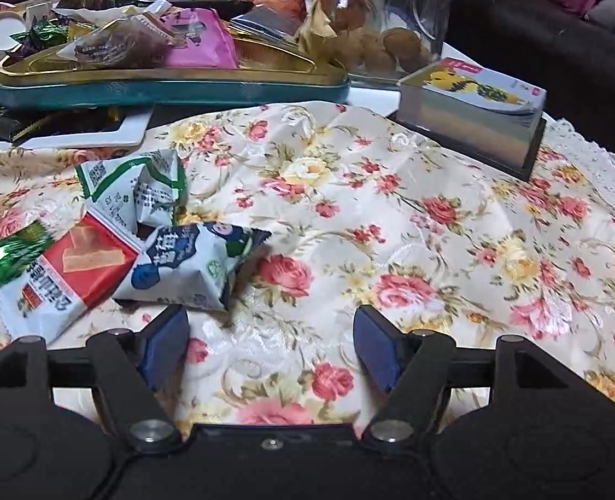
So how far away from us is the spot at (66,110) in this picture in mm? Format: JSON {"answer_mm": 269}
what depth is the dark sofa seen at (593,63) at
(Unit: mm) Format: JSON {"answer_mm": 551}
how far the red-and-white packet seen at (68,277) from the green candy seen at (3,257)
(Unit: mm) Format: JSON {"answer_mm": 46}
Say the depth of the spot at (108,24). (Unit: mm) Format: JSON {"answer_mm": 224}
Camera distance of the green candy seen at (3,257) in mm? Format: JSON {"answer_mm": 165}
